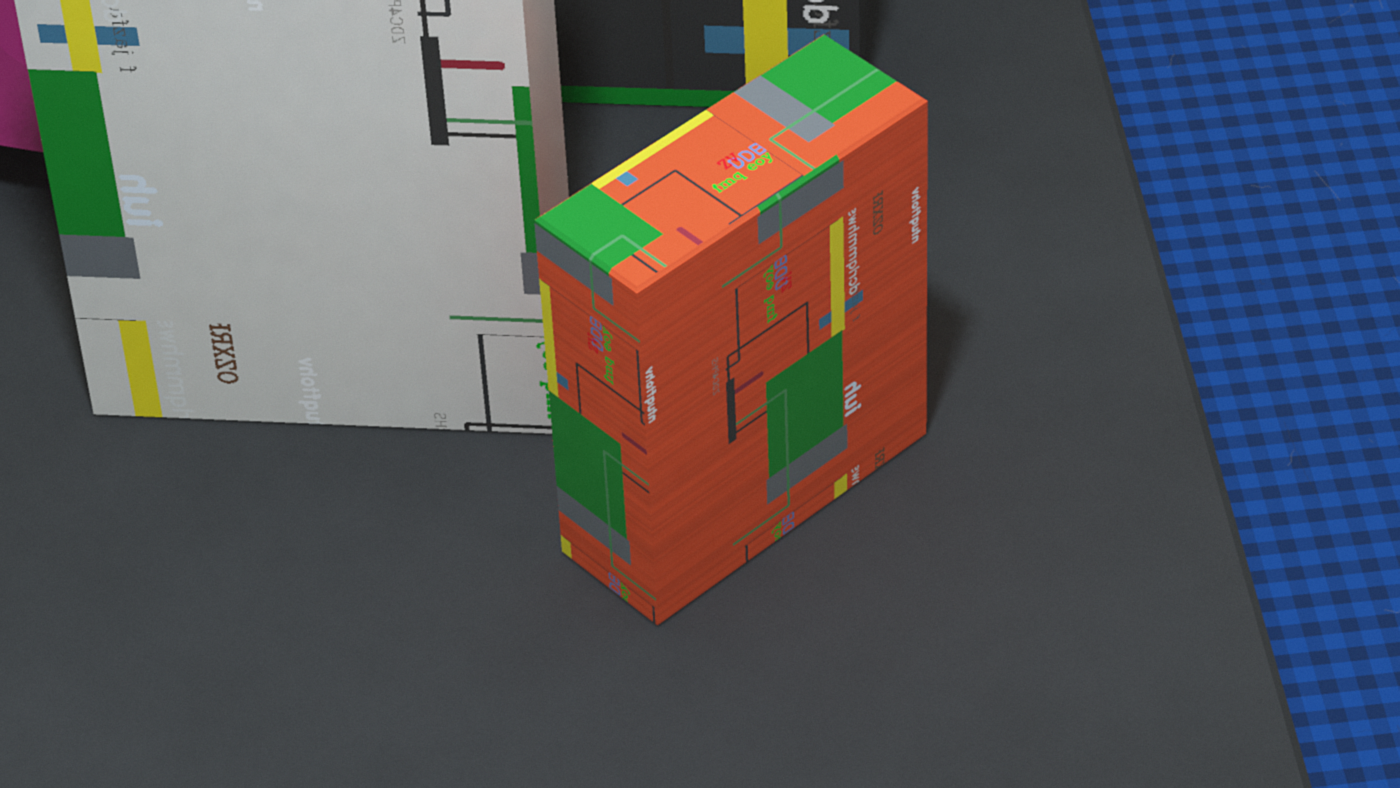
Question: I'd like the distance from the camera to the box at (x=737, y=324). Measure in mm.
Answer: Roughly 785 mm.

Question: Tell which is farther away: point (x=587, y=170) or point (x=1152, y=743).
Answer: Point (x=587, y=170).

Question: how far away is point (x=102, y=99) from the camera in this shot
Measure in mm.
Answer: Looks like 805 mm.

